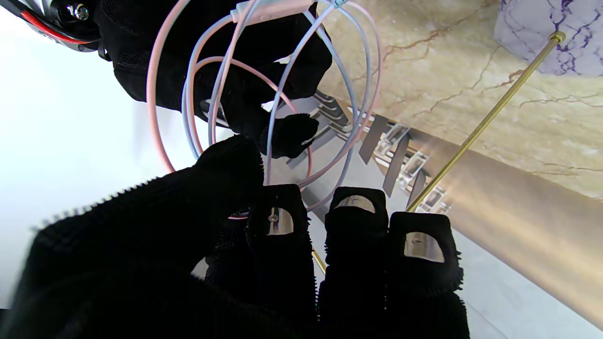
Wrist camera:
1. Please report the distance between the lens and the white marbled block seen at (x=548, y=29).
17.3 cm
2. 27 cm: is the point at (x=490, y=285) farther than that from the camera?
yes
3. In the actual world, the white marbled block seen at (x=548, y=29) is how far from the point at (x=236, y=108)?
21.9 cm
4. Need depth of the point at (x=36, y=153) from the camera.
127.0 cm
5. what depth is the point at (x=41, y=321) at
3.8 cm
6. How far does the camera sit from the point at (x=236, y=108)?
16.7 cm
